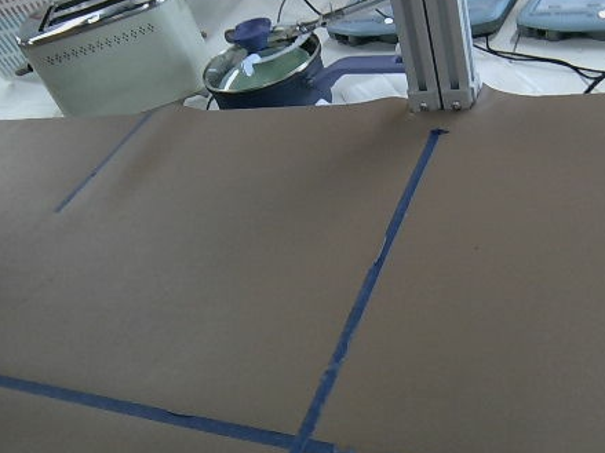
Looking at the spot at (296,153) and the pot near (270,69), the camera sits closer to the spot at (296,153).
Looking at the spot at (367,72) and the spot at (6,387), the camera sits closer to the spot at (6,387).
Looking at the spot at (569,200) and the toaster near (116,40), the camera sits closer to the spot at (569,200).
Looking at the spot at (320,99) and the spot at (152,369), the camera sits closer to the spot at (152,369).
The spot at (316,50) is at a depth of eighty-seven centimetres.
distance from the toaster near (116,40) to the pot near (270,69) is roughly twenty-six centimetres
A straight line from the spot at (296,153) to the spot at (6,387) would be thirty-four centimetres long.
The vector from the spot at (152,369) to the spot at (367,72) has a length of forty-seven centimetres.
